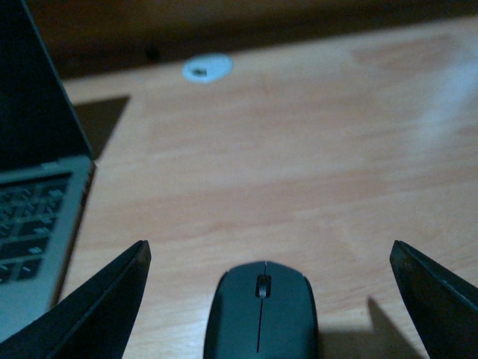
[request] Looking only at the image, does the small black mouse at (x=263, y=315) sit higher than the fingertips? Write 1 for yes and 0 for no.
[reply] 0
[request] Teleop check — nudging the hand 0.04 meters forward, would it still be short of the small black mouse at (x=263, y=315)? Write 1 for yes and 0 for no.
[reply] 0
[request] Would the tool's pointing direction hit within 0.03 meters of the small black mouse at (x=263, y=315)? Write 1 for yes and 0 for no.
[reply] 0
